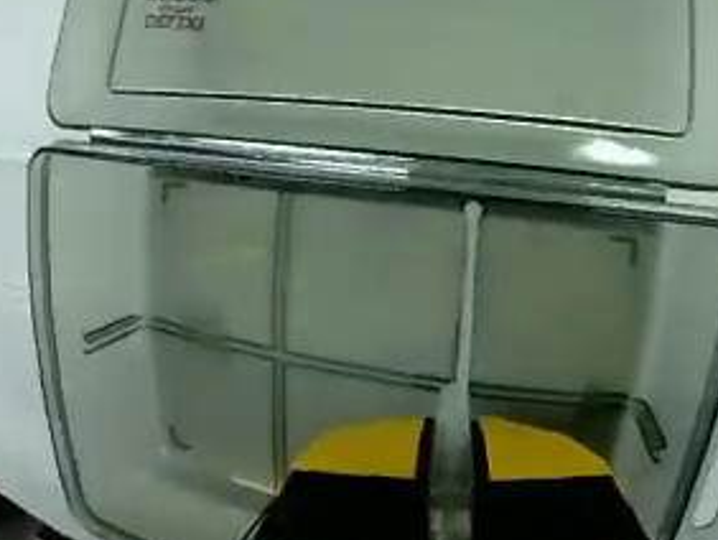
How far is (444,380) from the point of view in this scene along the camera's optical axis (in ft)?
0.484

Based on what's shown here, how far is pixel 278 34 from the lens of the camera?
119mm

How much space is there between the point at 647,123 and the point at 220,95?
0.324ft

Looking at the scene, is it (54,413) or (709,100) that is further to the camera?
(54,413)

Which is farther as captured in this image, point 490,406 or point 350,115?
point 490,406

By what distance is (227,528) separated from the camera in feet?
0.590

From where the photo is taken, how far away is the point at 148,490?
6.60 inches

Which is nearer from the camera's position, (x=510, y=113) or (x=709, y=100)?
(x=709, y=100)

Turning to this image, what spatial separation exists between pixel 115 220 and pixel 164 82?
1.88 inches

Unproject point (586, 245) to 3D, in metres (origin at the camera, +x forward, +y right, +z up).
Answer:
(0.130, 0.058, 0.005)

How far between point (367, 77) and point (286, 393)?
0.318ft

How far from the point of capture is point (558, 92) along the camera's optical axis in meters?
0.107

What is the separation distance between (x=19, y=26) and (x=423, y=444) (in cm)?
21.0

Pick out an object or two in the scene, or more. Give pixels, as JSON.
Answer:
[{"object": "clear grey plastic box", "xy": [189, 324]}, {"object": "thin clear divider", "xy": [467, 286]}]

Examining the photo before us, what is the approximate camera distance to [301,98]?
11.9 cm

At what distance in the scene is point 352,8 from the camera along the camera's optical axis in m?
0.117

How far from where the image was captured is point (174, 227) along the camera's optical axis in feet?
0.529

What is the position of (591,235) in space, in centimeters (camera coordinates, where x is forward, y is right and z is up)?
(12.9, 5.9, 0.8)
